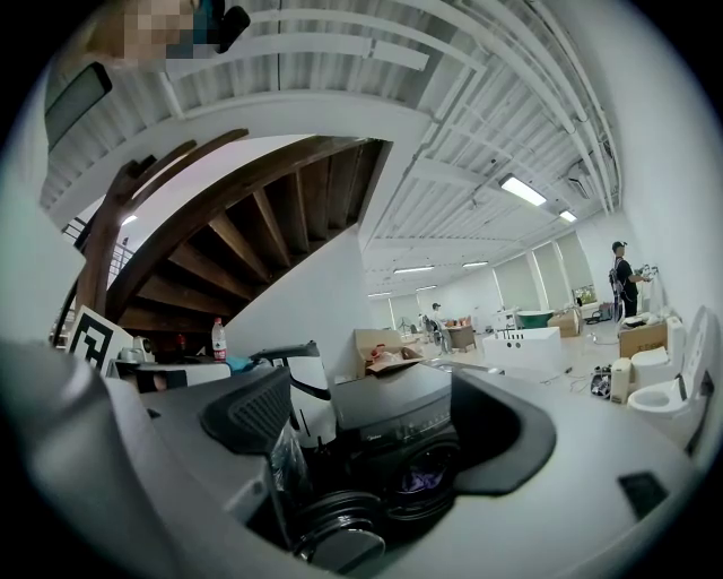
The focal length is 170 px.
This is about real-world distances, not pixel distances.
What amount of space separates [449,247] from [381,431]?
3984mm

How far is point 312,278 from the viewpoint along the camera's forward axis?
190.8cm

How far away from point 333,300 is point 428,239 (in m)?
2.416

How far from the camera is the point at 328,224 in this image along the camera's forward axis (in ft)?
6.293

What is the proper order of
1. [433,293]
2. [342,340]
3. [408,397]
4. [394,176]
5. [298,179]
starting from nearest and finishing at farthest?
[408,397], [298,179], [394,176], [342,340], [433,293]

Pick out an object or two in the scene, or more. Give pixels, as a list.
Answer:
- clothes (428, 474)

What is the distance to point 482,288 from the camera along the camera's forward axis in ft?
16.919

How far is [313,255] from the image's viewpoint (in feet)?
6.428

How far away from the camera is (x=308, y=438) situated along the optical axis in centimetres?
107.8

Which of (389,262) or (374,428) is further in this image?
(389,262)

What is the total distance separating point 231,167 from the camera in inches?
25.88

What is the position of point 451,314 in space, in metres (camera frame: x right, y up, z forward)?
(2.891, -0.873, 5.468)

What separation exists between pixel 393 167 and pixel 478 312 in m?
5.655

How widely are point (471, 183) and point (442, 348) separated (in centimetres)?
462.7

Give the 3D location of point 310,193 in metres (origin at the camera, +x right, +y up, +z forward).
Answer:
(-0.445, 0.749, 1.201)

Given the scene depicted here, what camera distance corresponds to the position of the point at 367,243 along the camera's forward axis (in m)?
2.590

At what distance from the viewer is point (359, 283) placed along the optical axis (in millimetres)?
2100

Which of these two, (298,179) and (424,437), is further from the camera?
(298,179)
